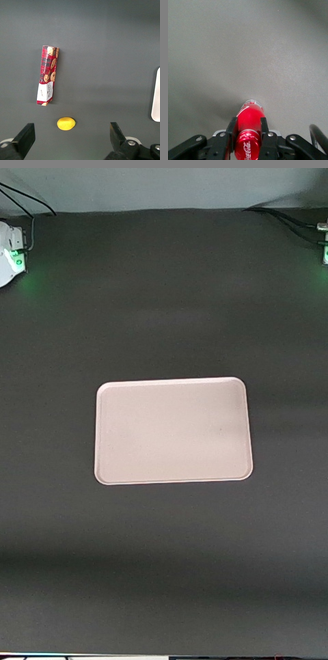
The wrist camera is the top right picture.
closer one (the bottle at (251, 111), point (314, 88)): The bottle at (251, 111)
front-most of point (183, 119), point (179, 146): Point (179, 146)
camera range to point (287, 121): 29.8 cm
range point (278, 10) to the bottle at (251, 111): 26.1 cm
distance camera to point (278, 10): 30.6 cm
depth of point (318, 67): 30.1 cm
